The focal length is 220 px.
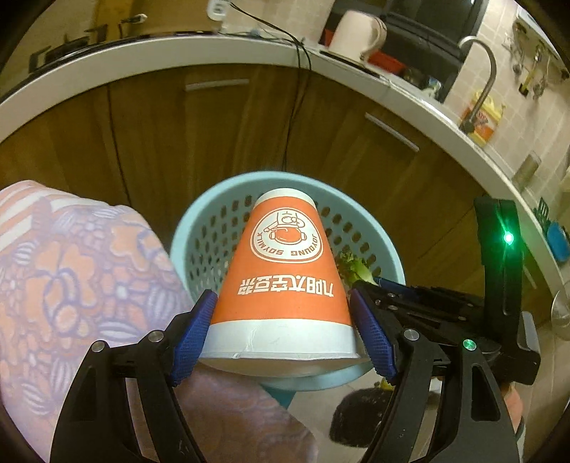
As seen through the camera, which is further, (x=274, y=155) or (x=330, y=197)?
(x=274, y=155)

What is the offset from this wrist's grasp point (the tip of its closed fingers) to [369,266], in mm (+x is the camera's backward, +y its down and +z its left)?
(-168, 9, -122)

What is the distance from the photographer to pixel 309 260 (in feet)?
0.360

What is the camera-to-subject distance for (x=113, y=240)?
125 millimetres

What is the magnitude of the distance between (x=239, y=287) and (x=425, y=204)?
48.9 centimetres

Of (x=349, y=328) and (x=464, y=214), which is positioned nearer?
(x=349, y=328)

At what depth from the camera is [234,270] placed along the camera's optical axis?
11.5 centimetres

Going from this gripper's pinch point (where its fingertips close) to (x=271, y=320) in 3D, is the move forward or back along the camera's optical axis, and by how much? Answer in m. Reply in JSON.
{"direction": "back", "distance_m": 0.048}

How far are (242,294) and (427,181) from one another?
0.478 meters

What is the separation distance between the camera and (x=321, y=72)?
40.7 centimetres

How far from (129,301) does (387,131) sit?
51.5 cm

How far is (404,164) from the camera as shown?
423mm

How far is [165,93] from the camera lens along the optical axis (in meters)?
0.259

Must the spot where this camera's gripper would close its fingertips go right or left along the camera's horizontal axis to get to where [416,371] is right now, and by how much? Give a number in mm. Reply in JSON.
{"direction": "right", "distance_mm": 43}

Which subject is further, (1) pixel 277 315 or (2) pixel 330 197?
(2) pixel 330 197

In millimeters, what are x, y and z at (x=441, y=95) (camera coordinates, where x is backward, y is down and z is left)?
(-611, -606, -675)

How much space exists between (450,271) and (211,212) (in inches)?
22.67

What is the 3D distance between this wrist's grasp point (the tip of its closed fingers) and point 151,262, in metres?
0.094

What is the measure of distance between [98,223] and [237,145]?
1.423 feet

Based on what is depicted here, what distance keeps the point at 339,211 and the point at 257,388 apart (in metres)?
0.261

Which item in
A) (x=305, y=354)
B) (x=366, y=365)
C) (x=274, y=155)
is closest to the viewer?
(x=305, y=354)

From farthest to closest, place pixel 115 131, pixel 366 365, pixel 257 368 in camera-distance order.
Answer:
pixel 115 131 → pixel 366 365 → pixel 257 368

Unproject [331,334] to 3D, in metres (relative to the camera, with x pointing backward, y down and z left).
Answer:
(-0.083, 0.041, -0.019)

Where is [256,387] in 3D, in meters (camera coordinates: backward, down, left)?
(-0.123, 0.103, 0.019)

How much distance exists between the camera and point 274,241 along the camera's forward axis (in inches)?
4.71

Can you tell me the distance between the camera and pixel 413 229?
0.482 metres

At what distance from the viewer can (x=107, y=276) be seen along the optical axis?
109 millimetres
